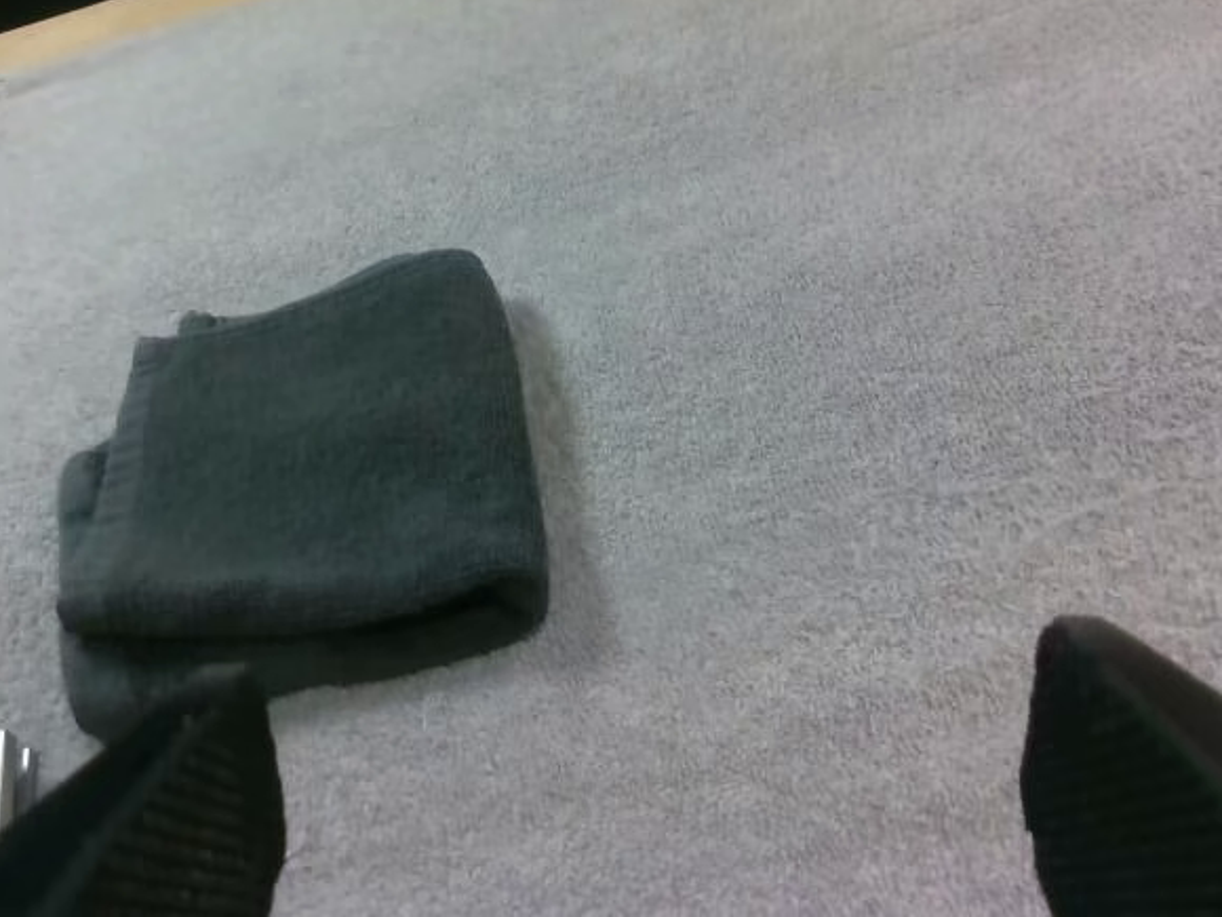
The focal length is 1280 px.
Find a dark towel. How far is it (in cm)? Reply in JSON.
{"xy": [306, 504], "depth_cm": 34.4}
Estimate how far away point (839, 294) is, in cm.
40.3
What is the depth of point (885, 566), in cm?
33.6
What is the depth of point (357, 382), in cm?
37.4
